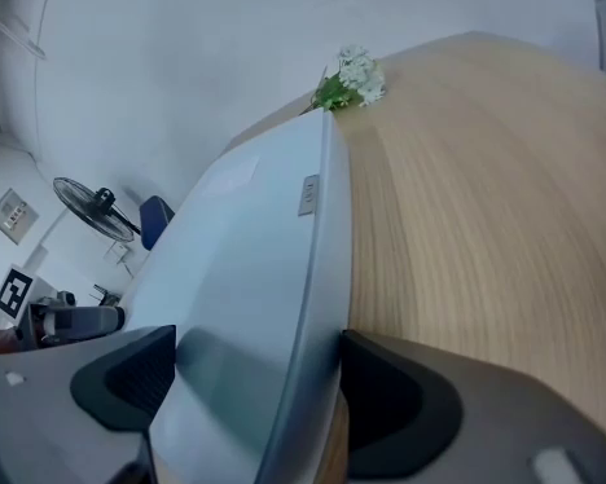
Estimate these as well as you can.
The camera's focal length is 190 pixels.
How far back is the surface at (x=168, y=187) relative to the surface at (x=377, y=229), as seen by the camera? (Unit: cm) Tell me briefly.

It's 87.1 cm deeper.

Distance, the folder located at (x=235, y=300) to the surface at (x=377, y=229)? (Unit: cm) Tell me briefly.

That's roughly 12.6 cm.

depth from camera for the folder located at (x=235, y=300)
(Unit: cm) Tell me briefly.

Roughly 9.0 cm from the viewpoint.

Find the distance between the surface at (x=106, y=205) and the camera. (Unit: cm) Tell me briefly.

Depth: 93.8 cm.

